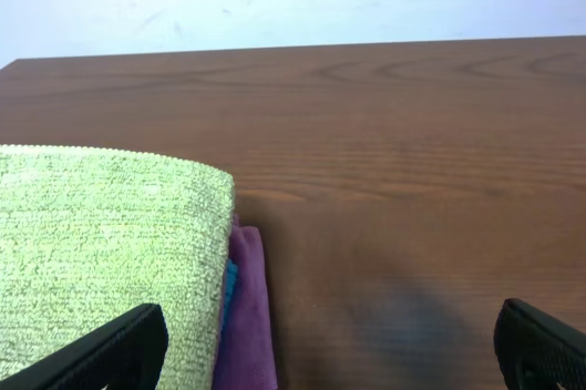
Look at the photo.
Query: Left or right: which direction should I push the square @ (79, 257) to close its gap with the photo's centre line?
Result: right
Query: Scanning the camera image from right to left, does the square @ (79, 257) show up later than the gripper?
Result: yes
